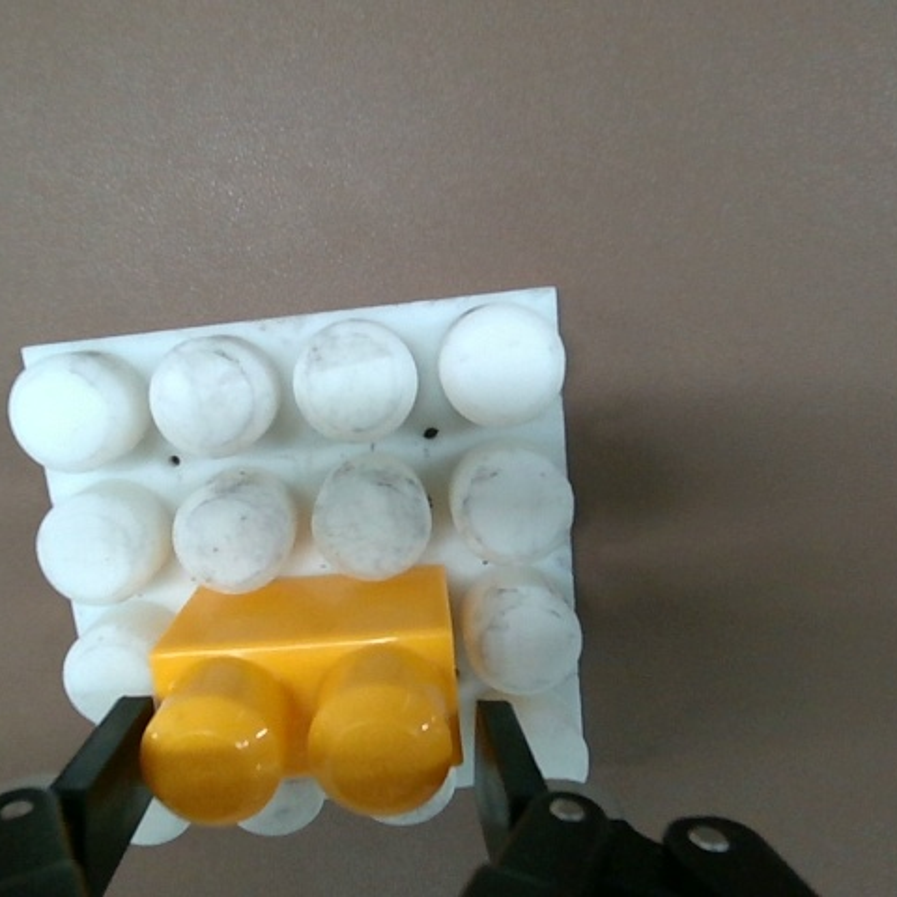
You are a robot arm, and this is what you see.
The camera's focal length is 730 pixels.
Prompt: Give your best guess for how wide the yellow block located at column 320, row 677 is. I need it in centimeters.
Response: 5.7 cm

